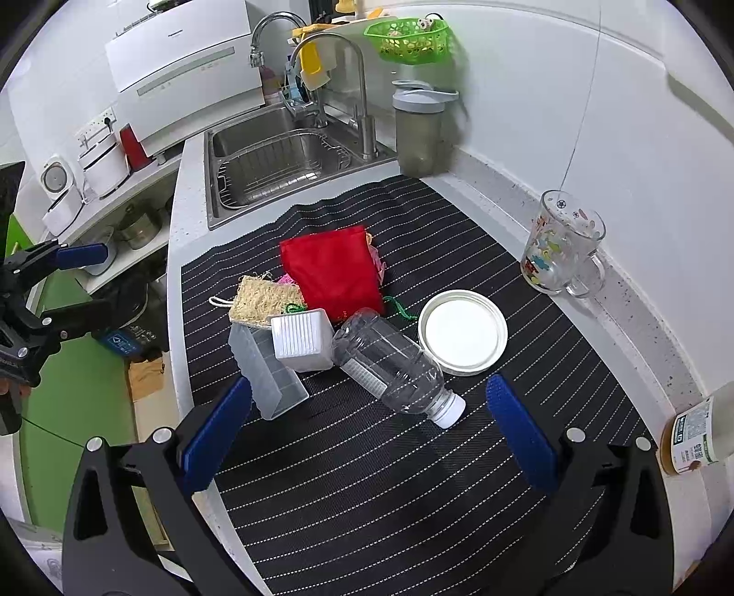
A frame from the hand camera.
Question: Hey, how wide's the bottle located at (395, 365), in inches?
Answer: Approx. 2.2 inches.

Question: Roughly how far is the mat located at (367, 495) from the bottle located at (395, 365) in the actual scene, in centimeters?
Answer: Approx. 12.4 centimeters.

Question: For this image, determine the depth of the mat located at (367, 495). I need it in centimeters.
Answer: Approx. 20.4 centimeters.

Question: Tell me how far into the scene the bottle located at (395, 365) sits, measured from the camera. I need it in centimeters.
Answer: Approx. 22.7 centimeters.

